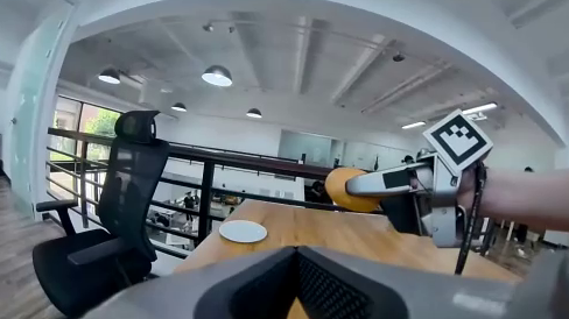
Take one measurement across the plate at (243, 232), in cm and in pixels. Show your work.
Real size: about 15.0 cm
Opposite edges: (219, 231), (266, 231)
Size in the image = 266 - 219 = 47 px
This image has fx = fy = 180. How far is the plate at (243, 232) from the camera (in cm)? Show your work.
Distance from the camera = focal length * real size / size in the image = 180 * 15.0 / 47 = 57.4 cm
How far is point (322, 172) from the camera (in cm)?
101.5
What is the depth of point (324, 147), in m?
6.691
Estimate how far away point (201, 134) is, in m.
6.334
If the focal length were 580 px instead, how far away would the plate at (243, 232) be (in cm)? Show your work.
Distance from the camera = focal length * real size / size in the image = 580 * 15.0 / 47 = 185.1 cm
